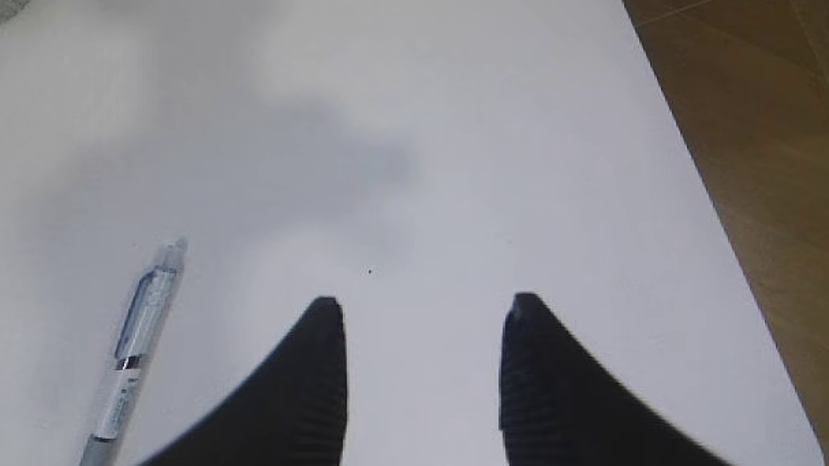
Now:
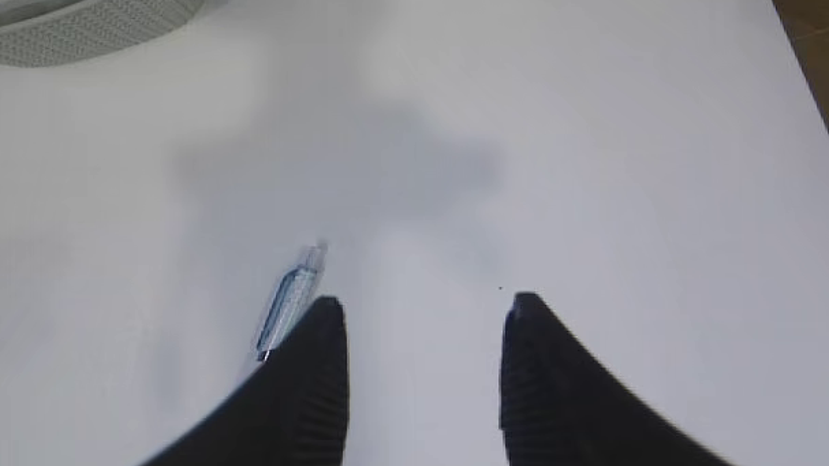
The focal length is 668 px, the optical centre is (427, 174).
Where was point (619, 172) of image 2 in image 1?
[476, 151]
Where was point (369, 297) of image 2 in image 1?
[234, 292]
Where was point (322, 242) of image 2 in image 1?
[182, 241]
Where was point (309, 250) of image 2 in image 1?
[167, 249]
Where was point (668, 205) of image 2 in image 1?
[523, 179]
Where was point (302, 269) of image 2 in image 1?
[160, 270]
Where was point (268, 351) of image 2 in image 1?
[127, 358]
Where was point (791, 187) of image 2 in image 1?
[632, 156]
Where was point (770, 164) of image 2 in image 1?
[613, 135]
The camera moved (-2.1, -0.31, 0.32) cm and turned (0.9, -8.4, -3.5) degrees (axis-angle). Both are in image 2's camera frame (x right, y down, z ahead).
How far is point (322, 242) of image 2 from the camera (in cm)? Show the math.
Match in image 1: (182, 241)
Lens distortion: small
Without the rotation = (182, 241) rotated by (-0.9, 8.4, 3.5) degrees = (284, 237)
Shift in x = 284 - 322 = -38 px
Pixels from centre = 284 - 427 = -143 px
Depth = (focal length * move right - pixels from centre * move ahead) / shift = (668 * (-2.1) - (-143) * 0.32) / (-38) = (-1402.8 - (-45.76)) / (-38) = -1357.04 / (-38) = 35.7 cm
